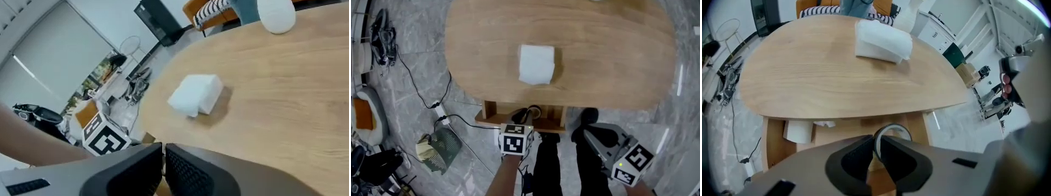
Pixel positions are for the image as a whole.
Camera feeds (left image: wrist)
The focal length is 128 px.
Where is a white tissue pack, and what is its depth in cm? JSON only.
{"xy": [195, 93], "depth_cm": 27.5}
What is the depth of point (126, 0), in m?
2.72
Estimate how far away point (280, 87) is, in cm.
19.9
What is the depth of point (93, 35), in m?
2.63
